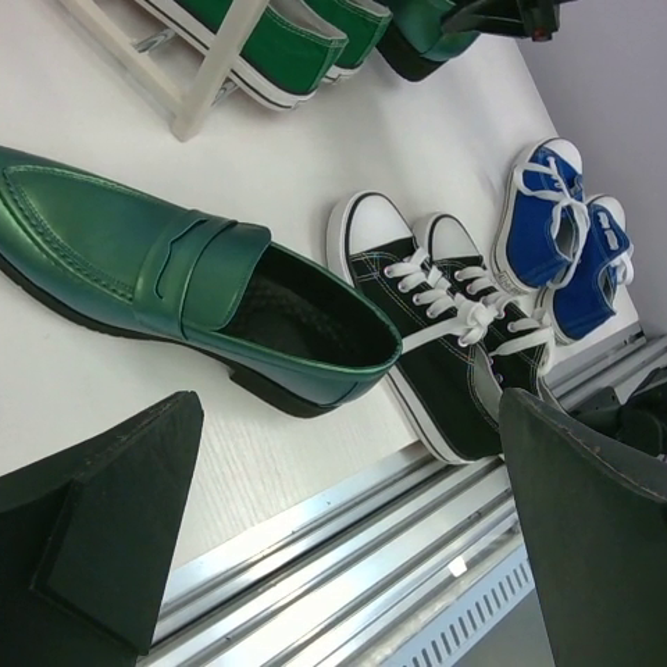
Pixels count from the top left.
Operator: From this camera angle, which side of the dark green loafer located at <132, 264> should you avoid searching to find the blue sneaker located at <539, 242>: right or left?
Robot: left
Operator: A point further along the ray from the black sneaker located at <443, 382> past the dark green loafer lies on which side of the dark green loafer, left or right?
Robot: left
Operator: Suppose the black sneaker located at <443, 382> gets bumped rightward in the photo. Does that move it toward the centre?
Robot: no
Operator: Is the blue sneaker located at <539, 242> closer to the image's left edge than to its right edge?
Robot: no
